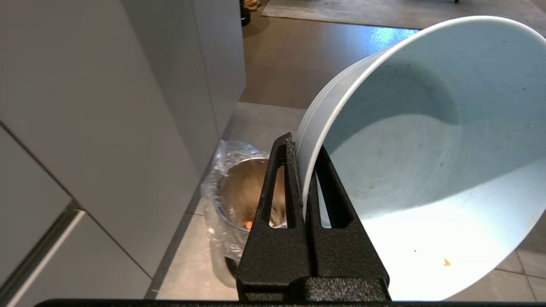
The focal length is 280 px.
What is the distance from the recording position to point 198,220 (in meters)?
0.877

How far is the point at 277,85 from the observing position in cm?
134.8

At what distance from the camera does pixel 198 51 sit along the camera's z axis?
0.716m

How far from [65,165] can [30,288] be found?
159 millimetres

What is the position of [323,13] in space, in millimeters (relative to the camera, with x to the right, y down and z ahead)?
(339, -1004, 1910)

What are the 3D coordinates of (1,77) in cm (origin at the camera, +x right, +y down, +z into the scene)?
(-28.8, -8.5, 29.0)

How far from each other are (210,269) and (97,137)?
19.44 inches

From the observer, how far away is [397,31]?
176.3 centimetres

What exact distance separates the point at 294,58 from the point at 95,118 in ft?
4.173

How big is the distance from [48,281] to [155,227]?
26.6cm

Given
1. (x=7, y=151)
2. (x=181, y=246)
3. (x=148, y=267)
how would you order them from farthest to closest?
(x=181, y=246) → (x=148, y=267) → (x=7, y=151)

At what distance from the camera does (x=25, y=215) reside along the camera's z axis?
333mm

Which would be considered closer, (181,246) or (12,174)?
(12,174)

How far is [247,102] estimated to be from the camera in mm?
1253

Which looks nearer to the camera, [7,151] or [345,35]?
[7,151]

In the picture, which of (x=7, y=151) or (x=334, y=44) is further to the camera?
(x=334, y=44)

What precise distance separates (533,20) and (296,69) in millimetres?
1836

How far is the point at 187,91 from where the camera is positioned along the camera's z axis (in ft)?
2.257

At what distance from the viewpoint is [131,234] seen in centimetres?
54.4

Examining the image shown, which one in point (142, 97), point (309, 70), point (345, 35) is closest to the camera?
point (142, 97)

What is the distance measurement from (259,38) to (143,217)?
4.582 feet

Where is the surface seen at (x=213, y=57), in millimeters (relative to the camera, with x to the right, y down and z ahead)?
(-178, -291, 805)

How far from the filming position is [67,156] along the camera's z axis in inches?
14.97
